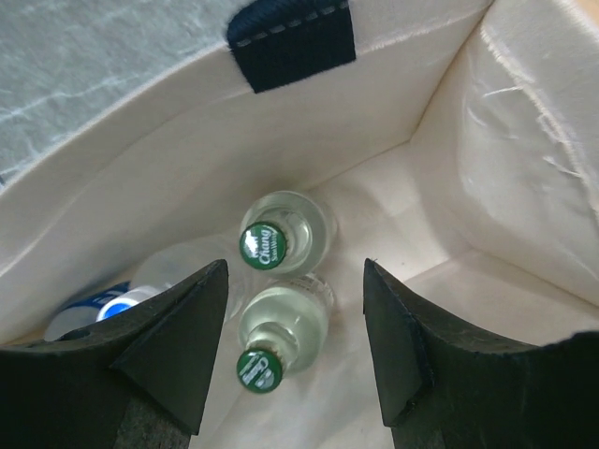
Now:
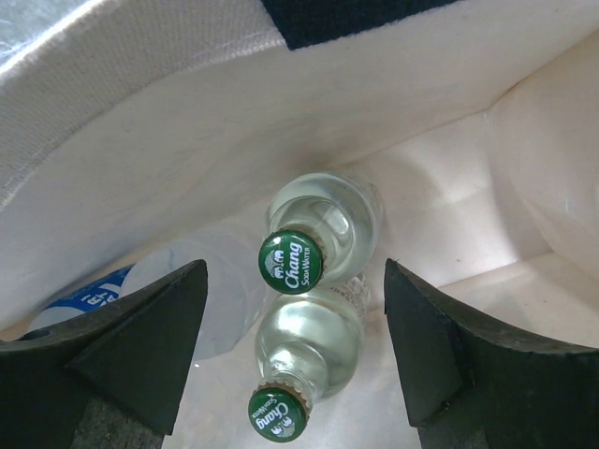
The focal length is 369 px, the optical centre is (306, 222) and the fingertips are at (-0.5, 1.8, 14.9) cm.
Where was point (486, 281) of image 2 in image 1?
[426, 276]
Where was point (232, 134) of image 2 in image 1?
[218, 155]
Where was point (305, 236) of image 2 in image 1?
[272, 225]
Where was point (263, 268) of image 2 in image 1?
[242, 252]
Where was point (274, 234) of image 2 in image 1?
[250, 226]
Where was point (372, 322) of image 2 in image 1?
[338, 324]
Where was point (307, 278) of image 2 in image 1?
[275, 255]
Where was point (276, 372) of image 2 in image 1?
[258, 339]
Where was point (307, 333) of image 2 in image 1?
[281, 316]
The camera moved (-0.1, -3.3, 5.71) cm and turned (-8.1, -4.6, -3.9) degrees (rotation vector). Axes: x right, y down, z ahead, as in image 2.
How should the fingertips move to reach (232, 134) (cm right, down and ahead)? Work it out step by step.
Same point in image 1: (218, 155)
Lens distortion: small
With the camera's turn undone = (218, 155) rotated by (8.1, 4.6, 3.9) degrees = (253, 96)
Disparity in y = 96 − 134 = -38 px
Pixels from centre = 96 − 222 = -126 px
Depth = (focal length × move down − pixels from centre × move ahead) ÷ disparity = (369 × (-3.3) − (-126) × 5.71) ÷ (-38) = (-1217.7 − (-719.46)) ÷ (-38) = -498.24 ÷ (-38) = 13.1 cm
Right of the camera = (x − centre x) × depth ÷ focal length = (232 − 306) × 13.1 ÷ 369 = -2.6 cm
Down from the camera = (y − centre y) × depth ÷ focal length = (134 − 222) × 13.1 ÷ 369 = -3.1 cm
From the fingertips = (right, down, depth) − fingertips = (-2.6, -3.1, 13.1) − (-0.5, 1.8, 14.9) = (-2.1, -4.9, -1.8) cm
Between the fingers? no
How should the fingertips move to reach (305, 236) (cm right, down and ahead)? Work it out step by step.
Same point in image 1: (272, 225)
Lens distortion: small
With the camera's turn undone = (272, 225) rotated by (8.1, 4.6, 3.9) degrees = (303, 171)
Disparity in y = 171 − 236 = -65 px
Pixels from centre = 171 − 222 = -51 px
Depth = (focal length × move down − pixels from centre × move ahead) ÷ disparity = (369 × (-3.3) − (-51) × 5.71) ÷ (-65) = (-1217.7 − (-291.21)) ÷ (-65) = -926.49 ÷ (-65) = 14.3 cm
Right of the camera = (x − centre x) × depth ÷ focal length = (305 − 306) × 14.3 ÷ 369 = 0.0 cm
Down from the camera = (y − centre y) × depth ÷ focal length = (236 − 222) × 14.3 ÷ 369 = 0.5 cm
From the fingertips = (right, down, depth) − fingertips = (0.0, 0.5, 14.3) − (-0.5, 1.8, 14.9) = (0.5, -1.3, -0.6) cm
Between the fingers? maybe
